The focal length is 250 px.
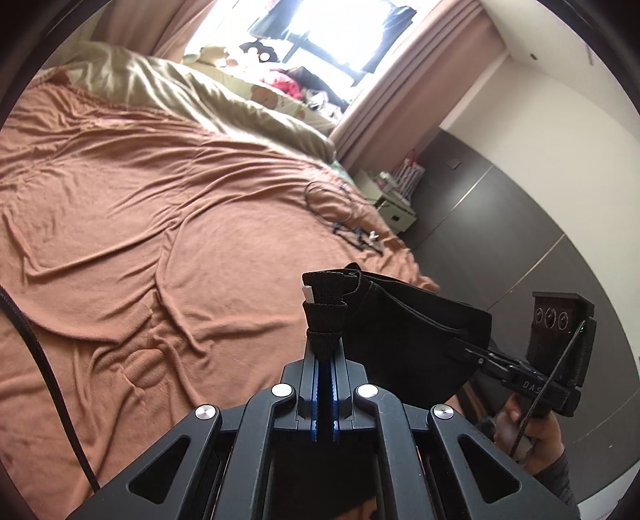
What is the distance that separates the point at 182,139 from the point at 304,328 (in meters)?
0.584

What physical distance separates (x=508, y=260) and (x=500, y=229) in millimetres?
207

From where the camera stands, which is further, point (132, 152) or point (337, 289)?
point (132, 152)

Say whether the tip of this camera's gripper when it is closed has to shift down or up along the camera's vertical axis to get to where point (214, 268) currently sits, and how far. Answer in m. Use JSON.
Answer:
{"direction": "up", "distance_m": 0.047}

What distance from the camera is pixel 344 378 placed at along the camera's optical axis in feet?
0.287

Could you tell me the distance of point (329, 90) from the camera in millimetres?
1428

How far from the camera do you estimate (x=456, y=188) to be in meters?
1.506

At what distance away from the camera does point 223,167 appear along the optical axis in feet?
1.808

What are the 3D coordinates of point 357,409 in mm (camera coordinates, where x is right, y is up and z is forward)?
(12, -45, 73)

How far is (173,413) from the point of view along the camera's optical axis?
0.638ft

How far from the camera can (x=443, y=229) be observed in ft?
5.226

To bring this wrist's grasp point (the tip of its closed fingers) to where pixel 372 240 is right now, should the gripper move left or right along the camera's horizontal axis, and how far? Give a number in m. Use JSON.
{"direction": "right", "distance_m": 0.169}

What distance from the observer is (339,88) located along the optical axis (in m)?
1.537

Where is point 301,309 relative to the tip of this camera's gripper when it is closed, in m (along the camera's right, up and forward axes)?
(-0.033, -0.022, 0.282)

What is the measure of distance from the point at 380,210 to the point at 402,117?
2.405ft

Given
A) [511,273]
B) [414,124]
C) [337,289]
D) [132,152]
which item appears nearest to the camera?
[337,289]

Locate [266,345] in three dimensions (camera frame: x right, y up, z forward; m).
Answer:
(-0.075, -0.095, 0.321)

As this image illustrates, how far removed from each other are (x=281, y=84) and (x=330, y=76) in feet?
1.862

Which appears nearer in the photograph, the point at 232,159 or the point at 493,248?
the point at 232,159

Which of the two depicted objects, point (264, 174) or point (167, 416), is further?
point (264, 174)

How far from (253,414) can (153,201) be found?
1.570ft

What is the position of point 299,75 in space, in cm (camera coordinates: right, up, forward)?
(-15.3, 138.3, 126.6)

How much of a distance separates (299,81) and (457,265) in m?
1.679

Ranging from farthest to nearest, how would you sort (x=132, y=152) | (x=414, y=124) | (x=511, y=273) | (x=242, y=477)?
(x=414, y=124) > (x=511, y=273) > (x=132, y=152) > (x=242, y=477)

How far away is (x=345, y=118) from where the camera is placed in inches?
54.47

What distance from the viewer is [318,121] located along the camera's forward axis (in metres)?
1.409

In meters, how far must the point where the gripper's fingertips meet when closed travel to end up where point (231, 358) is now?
0.197
